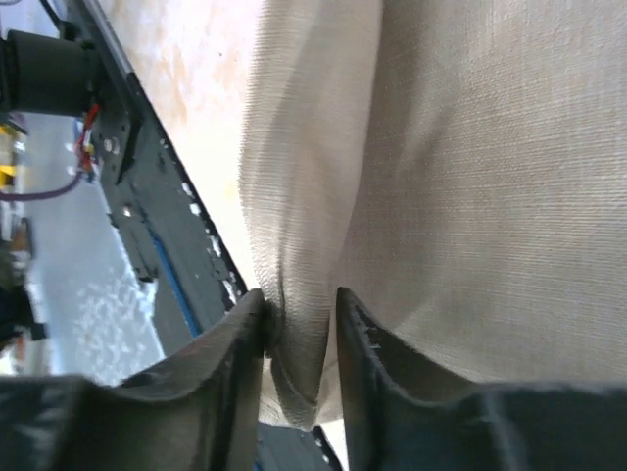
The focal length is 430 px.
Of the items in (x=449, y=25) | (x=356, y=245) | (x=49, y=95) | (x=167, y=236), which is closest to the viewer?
(x=449, y=25)

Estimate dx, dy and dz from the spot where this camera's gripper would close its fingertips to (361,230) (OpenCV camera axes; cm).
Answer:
(2.3, -2.4, 1.9)

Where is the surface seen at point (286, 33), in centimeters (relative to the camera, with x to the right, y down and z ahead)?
(-0.8, -6.2, 13.0)

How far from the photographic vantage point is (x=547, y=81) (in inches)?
4.44

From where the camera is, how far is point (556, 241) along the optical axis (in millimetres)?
115

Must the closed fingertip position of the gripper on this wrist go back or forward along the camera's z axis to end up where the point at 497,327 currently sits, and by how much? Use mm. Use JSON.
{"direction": "back", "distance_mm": 20}

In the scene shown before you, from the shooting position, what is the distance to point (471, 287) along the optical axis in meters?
0.134

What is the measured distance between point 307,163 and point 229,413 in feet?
0.274

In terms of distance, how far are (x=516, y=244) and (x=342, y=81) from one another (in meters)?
0.074

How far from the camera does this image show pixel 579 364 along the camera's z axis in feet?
0.370

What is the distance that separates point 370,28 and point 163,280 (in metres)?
0.226

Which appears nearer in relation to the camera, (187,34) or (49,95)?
(187,34)

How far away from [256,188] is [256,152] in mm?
11

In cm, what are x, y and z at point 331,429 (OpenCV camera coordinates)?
(0.8, 8.7, 19.0)

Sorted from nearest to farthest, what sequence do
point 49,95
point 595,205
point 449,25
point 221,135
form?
point 595,205 < point 449,25 < point 221,135 < point 49,95

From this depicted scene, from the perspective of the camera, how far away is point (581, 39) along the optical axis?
106mm

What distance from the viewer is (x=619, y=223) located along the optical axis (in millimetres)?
103

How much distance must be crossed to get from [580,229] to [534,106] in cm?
3.5

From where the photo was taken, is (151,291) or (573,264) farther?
(151,291)

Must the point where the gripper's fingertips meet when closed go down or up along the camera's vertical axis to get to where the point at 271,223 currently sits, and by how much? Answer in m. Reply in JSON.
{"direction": "up", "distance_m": 0.025}

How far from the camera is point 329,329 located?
5.80 inches

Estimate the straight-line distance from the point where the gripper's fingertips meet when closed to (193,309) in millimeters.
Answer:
152

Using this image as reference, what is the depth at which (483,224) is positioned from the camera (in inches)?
5.11

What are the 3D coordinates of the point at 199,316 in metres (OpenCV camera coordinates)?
(-0.074, 0.052, 0.273)

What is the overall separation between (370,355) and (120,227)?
1.064 feet

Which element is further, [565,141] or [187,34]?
[187,34]

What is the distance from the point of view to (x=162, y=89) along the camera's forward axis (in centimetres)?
29.1
